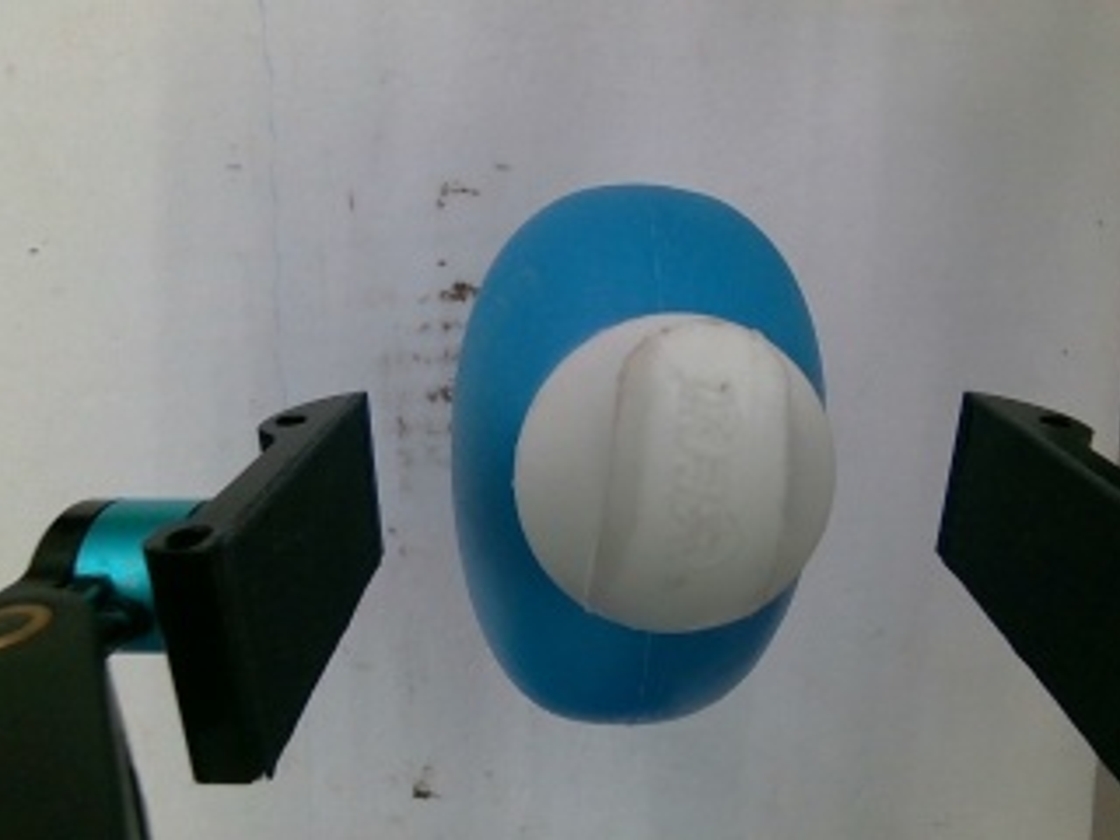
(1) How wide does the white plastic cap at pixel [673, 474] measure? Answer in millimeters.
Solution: Roughly 32 millimeters.
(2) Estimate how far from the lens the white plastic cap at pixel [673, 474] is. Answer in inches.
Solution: Close to 2.6 inches.
